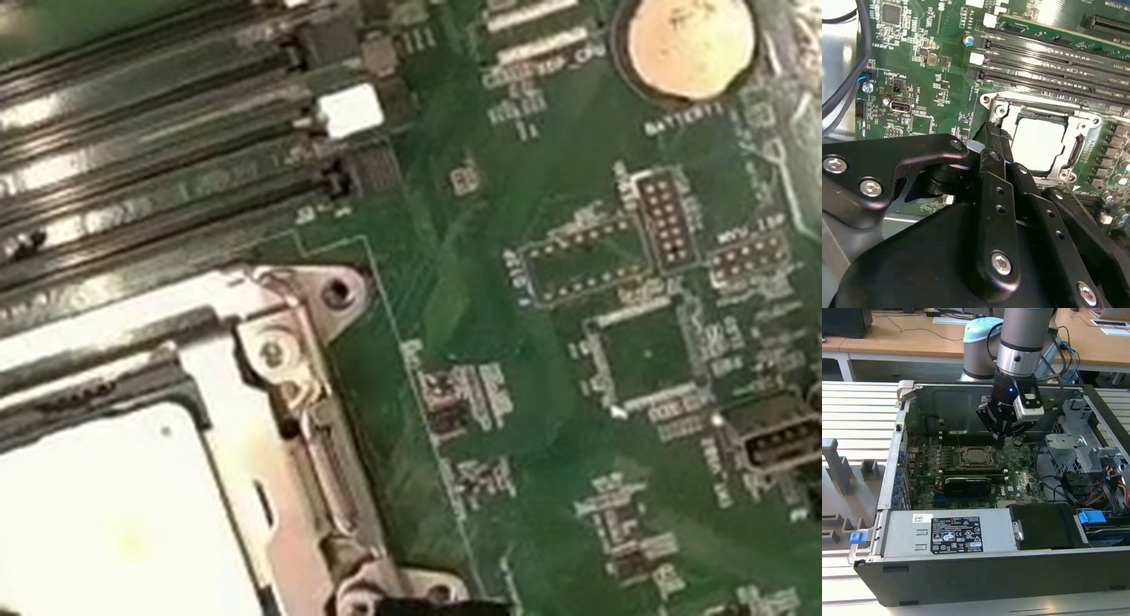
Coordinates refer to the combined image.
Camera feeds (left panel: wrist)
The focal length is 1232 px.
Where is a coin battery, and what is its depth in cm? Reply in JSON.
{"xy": [684, 31], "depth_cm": 19.2}
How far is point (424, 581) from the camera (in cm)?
20.8
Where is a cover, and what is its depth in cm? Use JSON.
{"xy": [322, 493], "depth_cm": 20.2}
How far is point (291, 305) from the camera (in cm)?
20.0
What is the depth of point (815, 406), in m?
0.200
